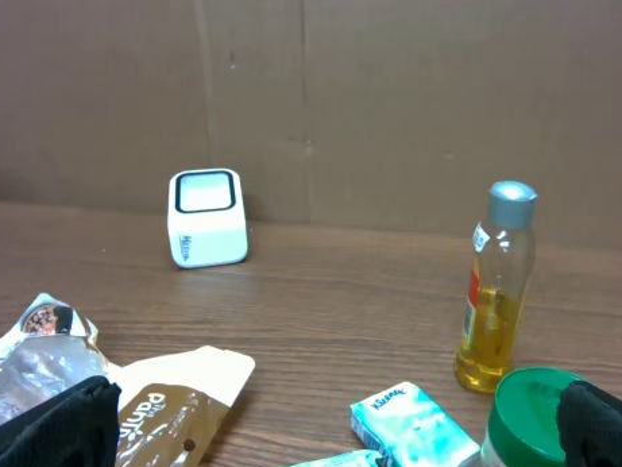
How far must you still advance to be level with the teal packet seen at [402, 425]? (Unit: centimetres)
About 13.6 centimetres
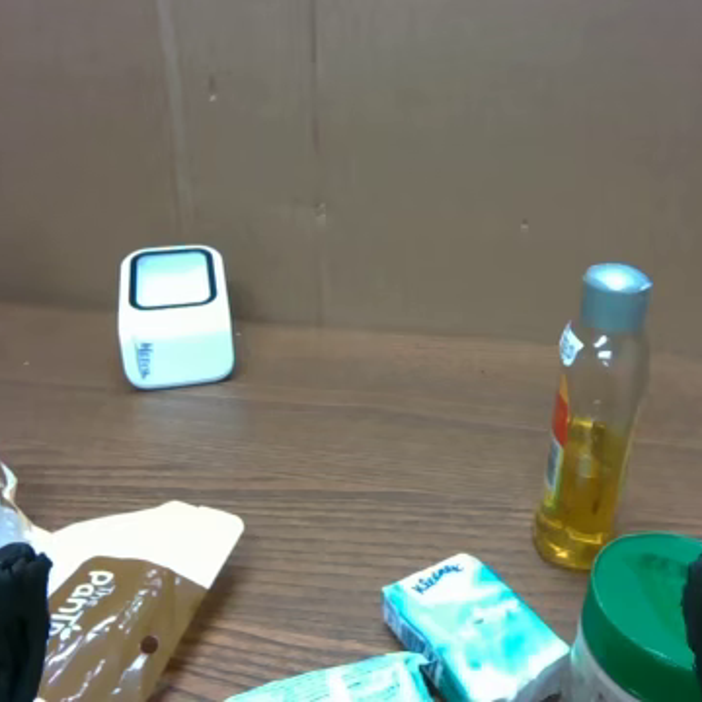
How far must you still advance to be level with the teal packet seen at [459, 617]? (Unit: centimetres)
About 13.5 centimetres
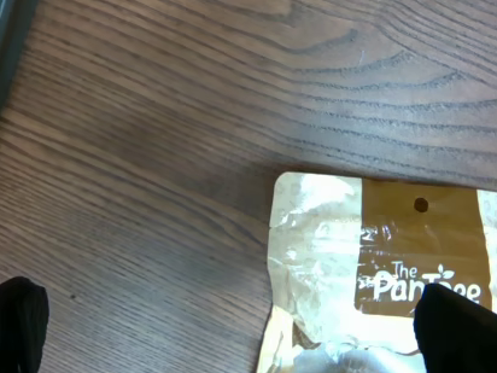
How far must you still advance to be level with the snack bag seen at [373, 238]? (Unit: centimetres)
About 8.5 centimetres
